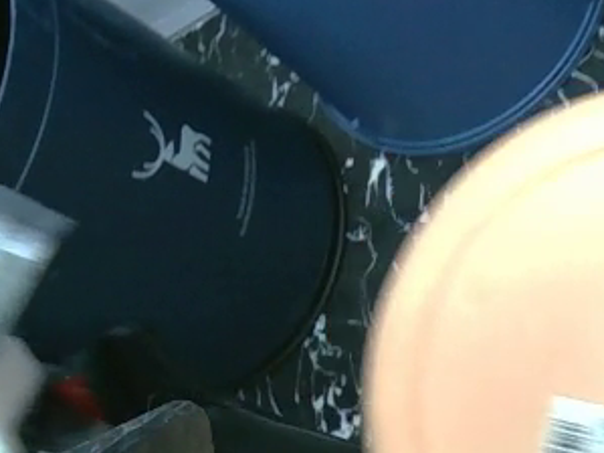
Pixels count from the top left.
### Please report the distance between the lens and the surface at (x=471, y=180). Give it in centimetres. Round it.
It's 30 cm away.

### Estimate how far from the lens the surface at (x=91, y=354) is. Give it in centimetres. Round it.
Looks like 30 cm.

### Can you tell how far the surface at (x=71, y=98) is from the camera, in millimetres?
It's roughly 475 mm from the lens.

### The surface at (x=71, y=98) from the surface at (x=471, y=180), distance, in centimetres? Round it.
The distance is about 25 cm.

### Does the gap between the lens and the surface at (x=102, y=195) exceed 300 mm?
yes

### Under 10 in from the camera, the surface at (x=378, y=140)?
no

